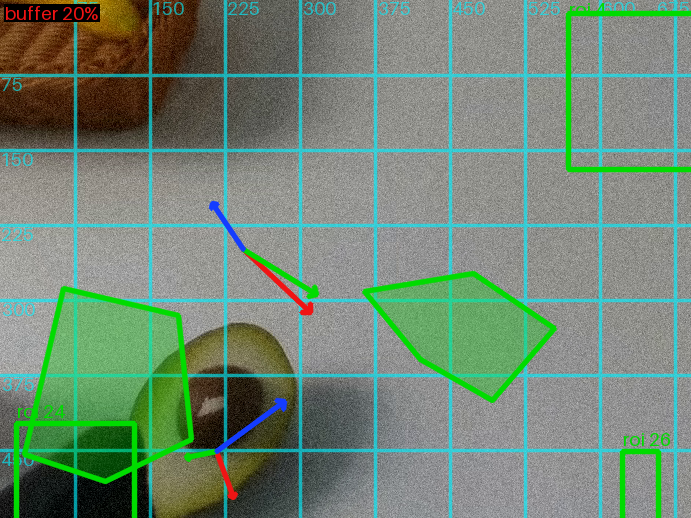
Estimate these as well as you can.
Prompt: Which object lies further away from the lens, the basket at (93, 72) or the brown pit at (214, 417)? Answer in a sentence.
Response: The basket is the more distant one.

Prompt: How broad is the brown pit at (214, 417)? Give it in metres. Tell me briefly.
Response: Best guess: 0.035 m.

